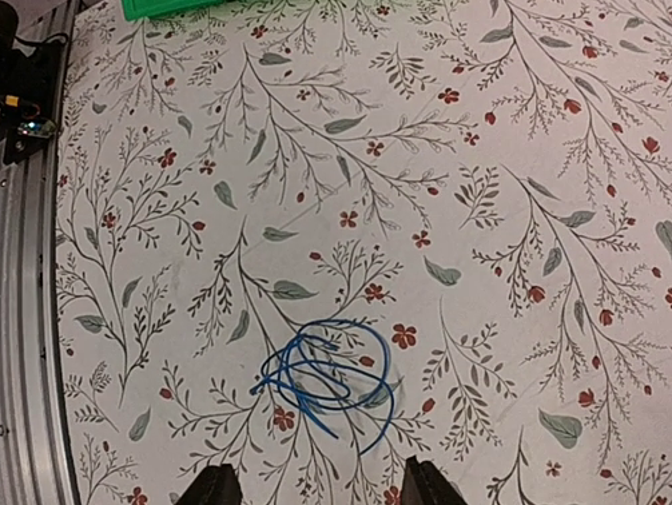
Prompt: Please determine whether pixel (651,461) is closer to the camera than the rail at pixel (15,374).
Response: yes

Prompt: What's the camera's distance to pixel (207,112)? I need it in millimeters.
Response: roughly 392 mm

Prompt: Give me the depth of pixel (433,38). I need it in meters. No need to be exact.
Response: roughly 0.38 m

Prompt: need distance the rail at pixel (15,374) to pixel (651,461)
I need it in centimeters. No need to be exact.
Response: roughly 51 cm

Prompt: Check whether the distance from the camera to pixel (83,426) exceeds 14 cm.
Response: yes

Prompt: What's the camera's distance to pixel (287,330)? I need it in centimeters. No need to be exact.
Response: roughly 31 cm

